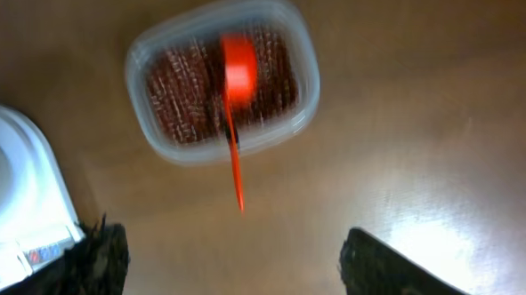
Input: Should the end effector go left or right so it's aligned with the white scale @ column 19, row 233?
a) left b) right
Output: a)
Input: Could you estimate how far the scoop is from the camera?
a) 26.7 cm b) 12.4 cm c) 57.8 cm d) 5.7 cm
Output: a)
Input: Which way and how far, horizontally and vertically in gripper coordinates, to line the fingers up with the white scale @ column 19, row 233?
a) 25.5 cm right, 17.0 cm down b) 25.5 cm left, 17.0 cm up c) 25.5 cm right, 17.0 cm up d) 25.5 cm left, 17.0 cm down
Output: d)
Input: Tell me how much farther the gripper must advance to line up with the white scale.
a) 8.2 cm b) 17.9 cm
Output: b)
